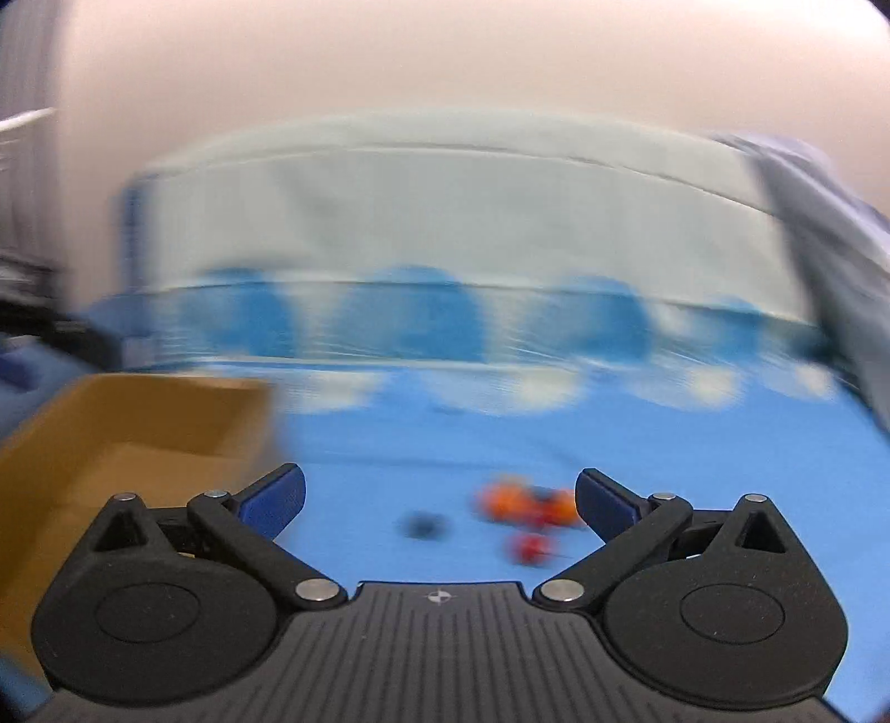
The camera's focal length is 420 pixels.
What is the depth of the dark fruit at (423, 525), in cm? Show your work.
Physical span ≈ 4.2 cm
Opposite edges: (403, 522), (446, 530)
Span in pixels = √((446 - 403)² + (530 - 522)²) = 44 px
Distance from the camera = focal length · physical span / span in pixels = 420 · 4.2 / 44 = 40.1 cm
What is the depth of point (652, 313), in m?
0.64
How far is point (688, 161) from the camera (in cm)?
58.5
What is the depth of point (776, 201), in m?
0.59
